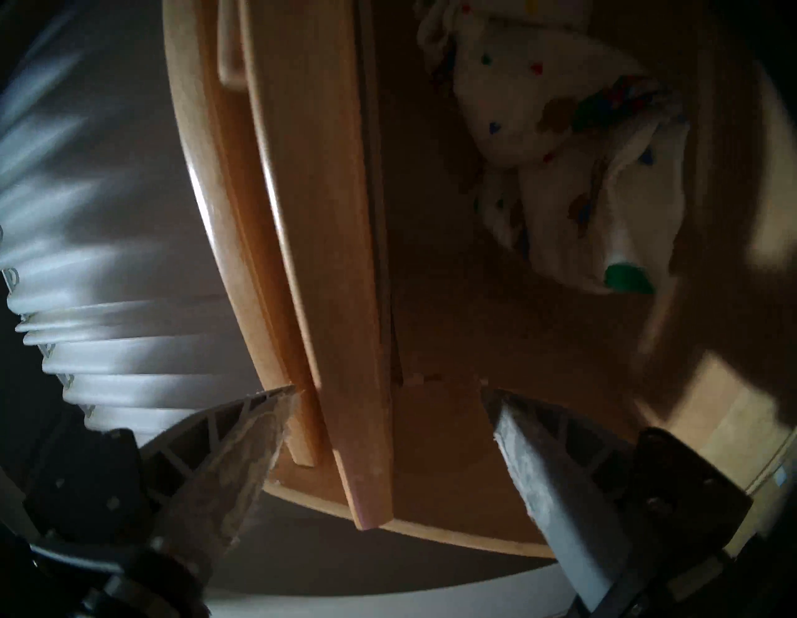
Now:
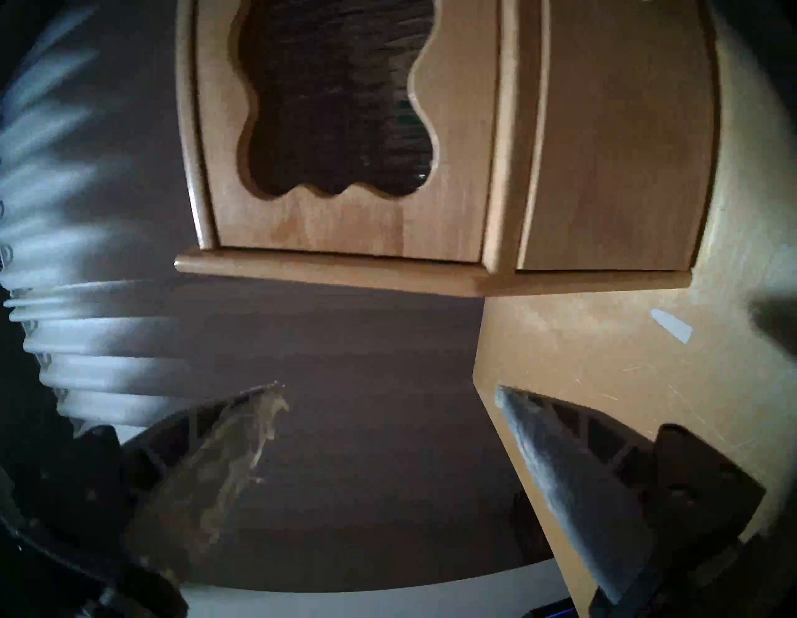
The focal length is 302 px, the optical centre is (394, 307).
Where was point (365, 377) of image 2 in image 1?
hidden
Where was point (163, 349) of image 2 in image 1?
[189, 366]
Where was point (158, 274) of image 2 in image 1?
[176, 293]
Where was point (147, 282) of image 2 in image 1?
[165, 301]
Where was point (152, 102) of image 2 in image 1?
[147, 105]
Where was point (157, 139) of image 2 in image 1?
[157, 147]
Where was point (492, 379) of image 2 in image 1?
hidden
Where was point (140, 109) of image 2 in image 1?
[134, 114]
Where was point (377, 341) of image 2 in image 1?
hidden
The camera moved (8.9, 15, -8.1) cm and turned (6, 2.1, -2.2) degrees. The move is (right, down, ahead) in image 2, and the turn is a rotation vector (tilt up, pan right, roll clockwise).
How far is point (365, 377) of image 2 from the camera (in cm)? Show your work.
Match in image 1: hidden, so can't triangulate
Estimated depth ≈ 131.4 cm
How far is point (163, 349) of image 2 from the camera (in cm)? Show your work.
Match in image 1: (189, 366)
Lens distortion: too large to triangulate
Estimated depth ≈ 118.0 cm
